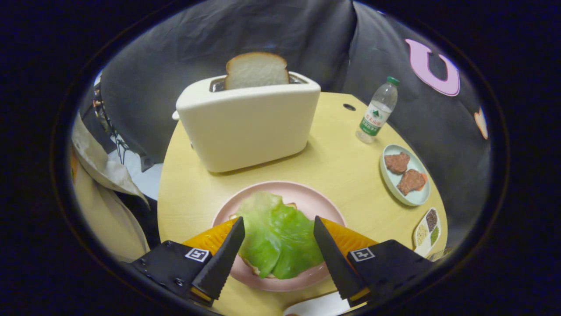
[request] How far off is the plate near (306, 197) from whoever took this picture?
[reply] 0.221 m
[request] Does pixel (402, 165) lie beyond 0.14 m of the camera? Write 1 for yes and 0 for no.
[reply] 1
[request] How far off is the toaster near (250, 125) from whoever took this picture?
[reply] 0.188 m
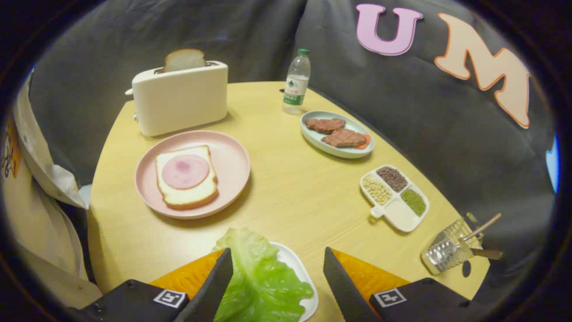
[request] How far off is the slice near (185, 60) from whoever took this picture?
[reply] 0.322 m
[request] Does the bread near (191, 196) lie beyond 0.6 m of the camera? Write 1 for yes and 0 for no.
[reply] 0
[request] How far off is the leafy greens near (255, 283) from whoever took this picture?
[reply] 0.161 m
